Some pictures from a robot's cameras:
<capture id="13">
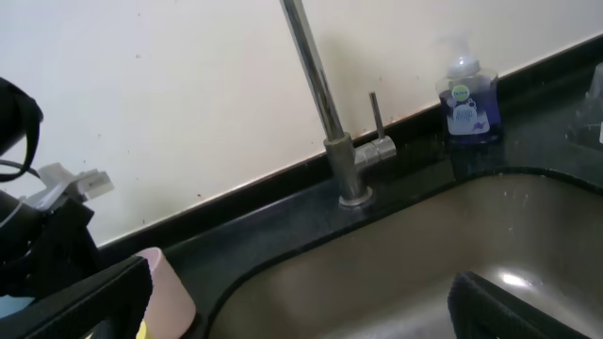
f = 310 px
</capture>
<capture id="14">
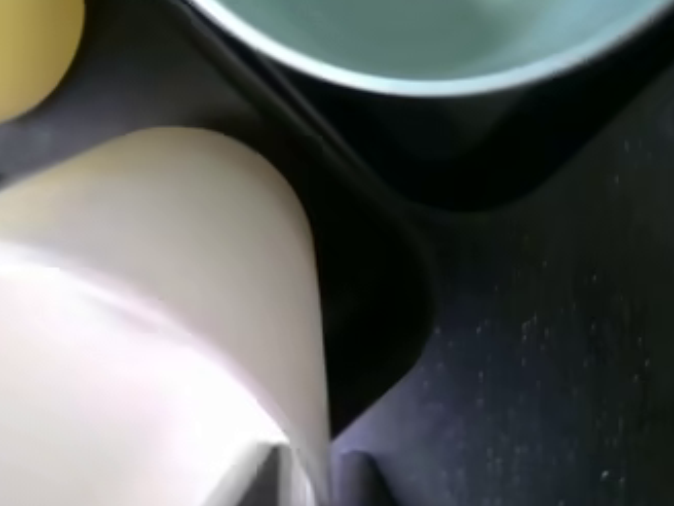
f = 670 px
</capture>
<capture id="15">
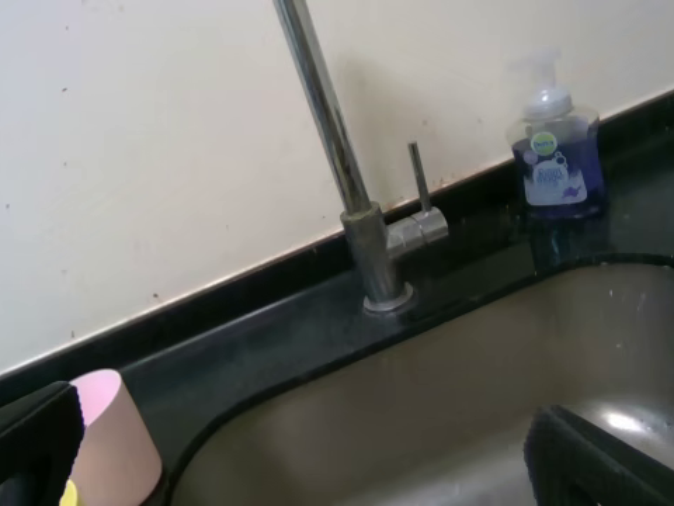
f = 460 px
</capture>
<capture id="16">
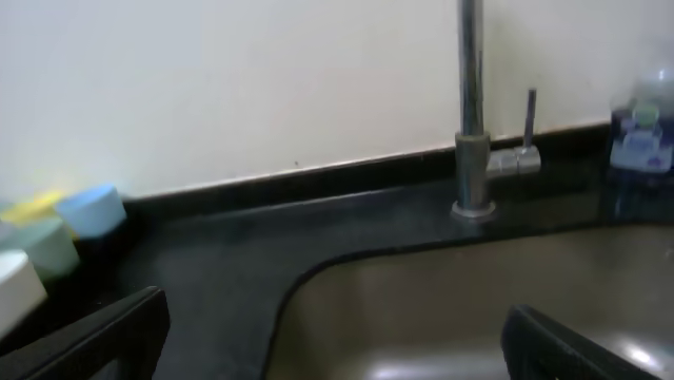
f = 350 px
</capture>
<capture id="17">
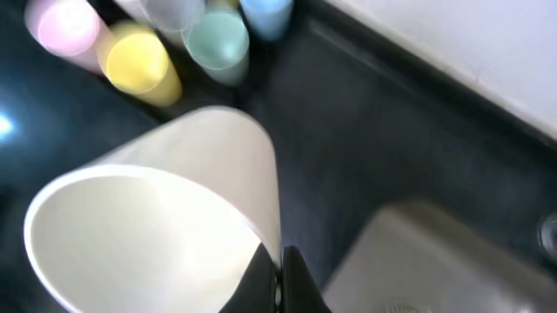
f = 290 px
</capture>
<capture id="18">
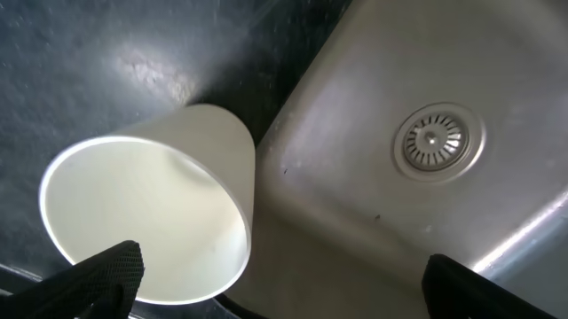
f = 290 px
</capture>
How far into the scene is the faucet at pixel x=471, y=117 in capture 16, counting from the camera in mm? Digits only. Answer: 320
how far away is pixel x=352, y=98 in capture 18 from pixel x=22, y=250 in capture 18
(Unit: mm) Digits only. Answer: 348
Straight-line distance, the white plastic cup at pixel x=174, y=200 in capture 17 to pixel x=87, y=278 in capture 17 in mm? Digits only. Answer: 47
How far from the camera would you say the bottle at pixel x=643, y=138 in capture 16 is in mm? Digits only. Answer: 330
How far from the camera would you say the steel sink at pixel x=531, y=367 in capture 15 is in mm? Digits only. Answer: 366
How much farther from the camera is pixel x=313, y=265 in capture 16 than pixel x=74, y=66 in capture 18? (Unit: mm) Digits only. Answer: 132
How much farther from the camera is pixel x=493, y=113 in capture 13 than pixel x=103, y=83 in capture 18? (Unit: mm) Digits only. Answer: 164
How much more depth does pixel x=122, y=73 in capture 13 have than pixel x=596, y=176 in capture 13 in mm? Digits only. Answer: 102
